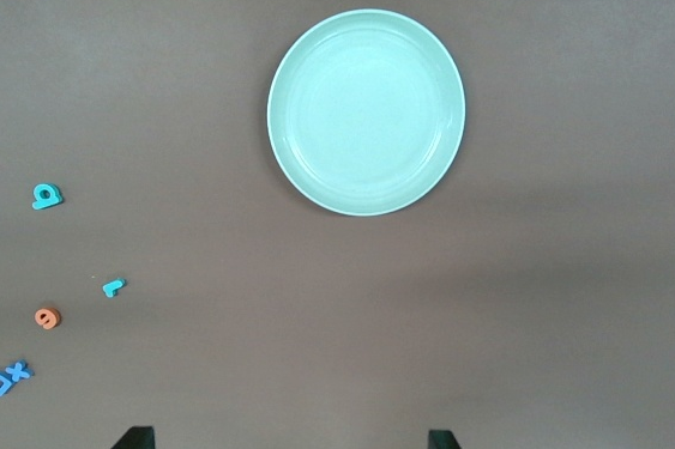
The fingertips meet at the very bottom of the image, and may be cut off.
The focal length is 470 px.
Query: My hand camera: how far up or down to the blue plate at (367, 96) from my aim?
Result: 20.2 centimetres up
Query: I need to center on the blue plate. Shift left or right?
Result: right
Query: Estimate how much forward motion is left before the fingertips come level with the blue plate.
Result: 33.7 centimetres
